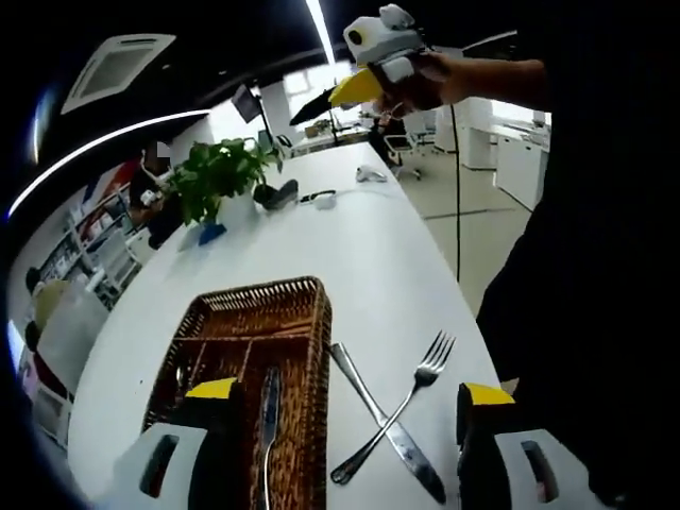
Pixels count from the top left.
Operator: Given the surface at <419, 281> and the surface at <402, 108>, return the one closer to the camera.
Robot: surface at <402, 108>
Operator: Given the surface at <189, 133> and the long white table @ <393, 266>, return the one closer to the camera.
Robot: long white table @ <393, 266>
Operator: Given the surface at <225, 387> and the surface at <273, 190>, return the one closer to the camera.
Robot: surface at <225, 387>
